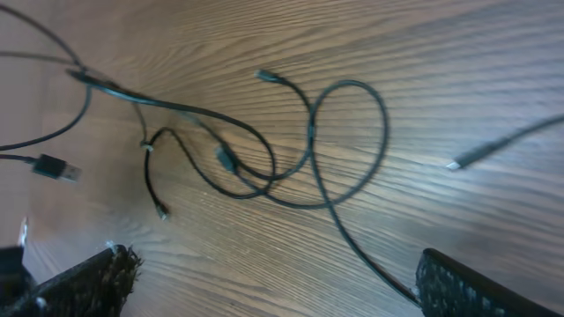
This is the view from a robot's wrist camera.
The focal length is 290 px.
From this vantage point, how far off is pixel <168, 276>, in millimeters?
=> 410
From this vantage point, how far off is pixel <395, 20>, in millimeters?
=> 250
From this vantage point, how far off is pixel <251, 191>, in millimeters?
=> 331
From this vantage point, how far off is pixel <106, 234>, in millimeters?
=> 527
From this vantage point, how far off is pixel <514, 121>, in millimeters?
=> 198
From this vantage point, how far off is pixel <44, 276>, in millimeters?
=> 691
